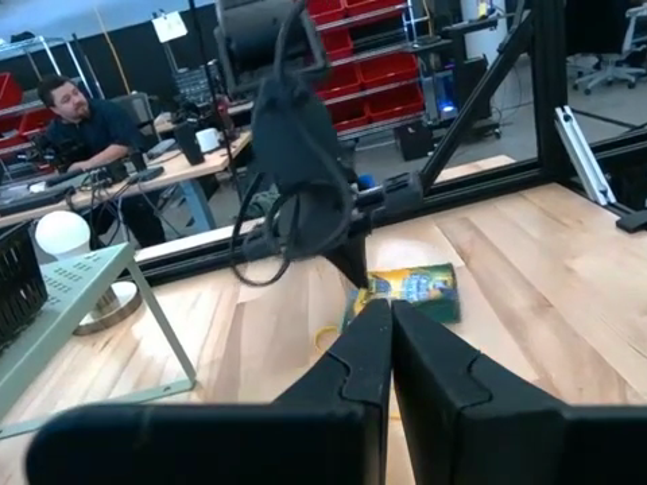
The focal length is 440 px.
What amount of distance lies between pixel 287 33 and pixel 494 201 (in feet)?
1.31

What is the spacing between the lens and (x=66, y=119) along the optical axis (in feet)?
7.43

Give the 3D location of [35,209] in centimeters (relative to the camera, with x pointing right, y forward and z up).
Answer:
(-118.8, 187.4, 13.6)

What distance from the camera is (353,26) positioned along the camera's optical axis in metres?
3.73

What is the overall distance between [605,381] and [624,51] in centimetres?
433.7

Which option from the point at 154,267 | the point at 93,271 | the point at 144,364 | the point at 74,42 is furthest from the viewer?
the point at 74,42

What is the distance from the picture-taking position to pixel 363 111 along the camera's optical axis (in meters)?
3.91

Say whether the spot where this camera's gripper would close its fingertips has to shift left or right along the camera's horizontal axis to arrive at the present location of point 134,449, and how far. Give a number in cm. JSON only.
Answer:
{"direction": "left", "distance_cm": 3.3}

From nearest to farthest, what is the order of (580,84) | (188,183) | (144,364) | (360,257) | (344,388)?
(344,388), (360,257), (144,364), (188,183), (580,84)

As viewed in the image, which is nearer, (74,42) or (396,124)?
(396,124)

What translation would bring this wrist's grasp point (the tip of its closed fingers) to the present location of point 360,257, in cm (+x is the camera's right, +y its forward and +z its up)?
(2.0, 32.5, 0.5)

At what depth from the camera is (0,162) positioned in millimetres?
3854

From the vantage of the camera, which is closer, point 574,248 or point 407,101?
point 574,248

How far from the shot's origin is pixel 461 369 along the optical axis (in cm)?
6.7

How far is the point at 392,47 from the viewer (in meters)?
3.62

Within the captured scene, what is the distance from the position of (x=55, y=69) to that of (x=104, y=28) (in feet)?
1.97

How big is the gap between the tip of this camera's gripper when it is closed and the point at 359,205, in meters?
0.30

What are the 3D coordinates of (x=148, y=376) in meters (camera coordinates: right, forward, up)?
(-0.180, 0.461, -0.139)

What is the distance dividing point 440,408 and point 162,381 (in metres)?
0.44

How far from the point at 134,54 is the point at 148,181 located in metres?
2.96

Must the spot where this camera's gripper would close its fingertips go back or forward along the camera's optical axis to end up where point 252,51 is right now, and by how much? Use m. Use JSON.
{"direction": "forward", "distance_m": 0.242}

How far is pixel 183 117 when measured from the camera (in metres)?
2.09

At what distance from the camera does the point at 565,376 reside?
1.020ft

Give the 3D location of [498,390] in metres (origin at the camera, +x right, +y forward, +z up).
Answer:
(0.025, 0.060, -0.021)

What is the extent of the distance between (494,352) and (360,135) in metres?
3.75

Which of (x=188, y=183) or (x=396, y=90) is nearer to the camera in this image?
(x=188, y=183)

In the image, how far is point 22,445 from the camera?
16.41 inches
